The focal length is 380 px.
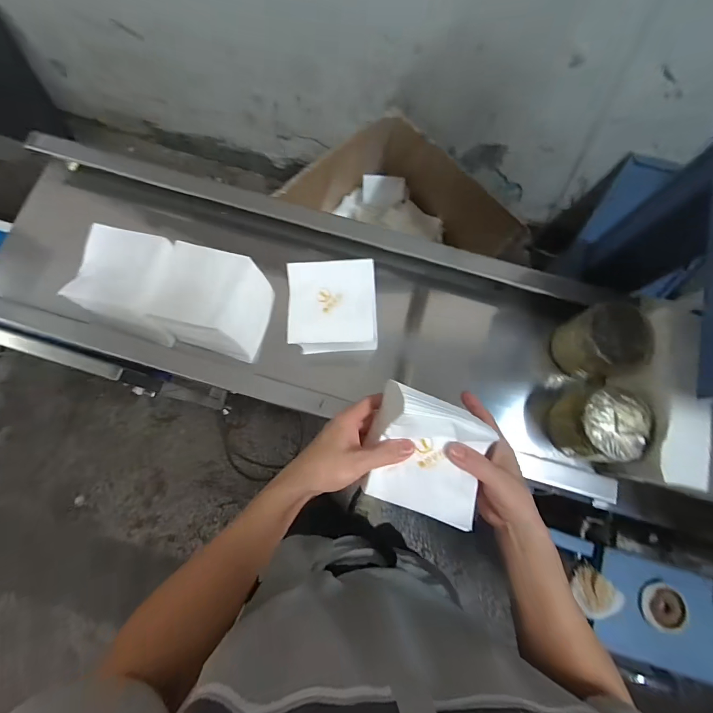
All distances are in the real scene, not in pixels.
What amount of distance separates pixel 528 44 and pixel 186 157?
4.480ft

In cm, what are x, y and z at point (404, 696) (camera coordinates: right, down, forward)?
(3.3, 23.6, 26.5)

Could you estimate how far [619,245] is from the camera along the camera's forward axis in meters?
0.733

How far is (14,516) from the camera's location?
141.7cm

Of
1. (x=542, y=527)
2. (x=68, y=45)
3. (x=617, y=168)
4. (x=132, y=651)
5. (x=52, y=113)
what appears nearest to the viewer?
(x=132, y=651)

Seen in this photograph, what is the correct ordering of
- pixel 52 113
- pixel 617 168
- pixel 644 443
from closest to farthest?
pixel 644 443, pixel 617 168, pixel 52 113

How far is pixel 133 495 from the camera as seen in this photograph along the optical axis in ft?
4.622

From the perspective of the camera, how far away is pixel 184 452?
145.0 centimetres

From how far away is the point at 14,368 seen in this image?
151.5 cm

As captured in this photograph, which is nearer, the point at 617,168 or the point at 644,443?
the point at 644,443

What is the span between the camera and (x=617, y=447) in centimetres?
49.0

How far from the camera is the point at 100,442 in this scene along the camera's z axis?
4.915 feet

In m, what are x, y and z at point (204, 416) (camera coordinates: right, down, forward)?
(-0.583, 0.231, 1.459)

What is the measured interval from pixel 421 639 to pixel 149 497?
1.385 metres

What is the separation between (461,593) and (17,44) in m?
2.558

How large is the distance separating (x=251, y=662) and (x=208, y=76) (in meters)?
1.721

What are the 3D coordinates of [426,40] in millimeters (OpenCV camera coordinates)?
(199, -906, 1093)

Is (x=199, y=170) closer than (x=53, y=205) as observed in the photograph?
No

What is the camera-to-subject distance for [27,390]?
1.515 m

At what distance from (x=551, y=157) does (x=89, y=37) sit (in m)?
1.633

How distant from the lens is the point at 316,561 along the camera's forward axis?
1.750ft

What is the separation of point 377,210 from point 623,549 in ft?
3.036

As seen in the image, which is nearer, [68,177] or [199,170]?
[68,177]
